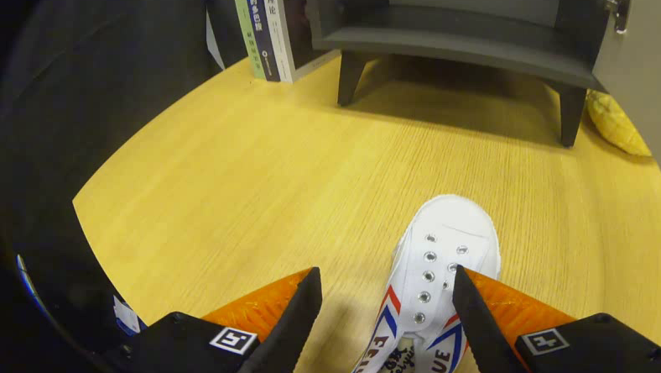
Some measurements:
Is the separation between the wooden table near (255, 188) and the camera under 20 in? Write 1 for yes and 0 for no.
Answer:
1
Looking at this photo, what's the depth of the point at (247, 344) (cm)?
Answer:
7.6 cm
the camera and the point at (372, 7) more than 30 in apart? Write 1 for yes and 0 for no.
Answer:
0
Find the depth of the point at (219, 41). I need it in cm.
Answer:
76.7 cm
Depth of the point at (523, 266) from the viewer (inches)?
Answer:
7.1 in
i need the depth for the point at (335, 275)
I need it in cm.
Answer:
21.8 cm
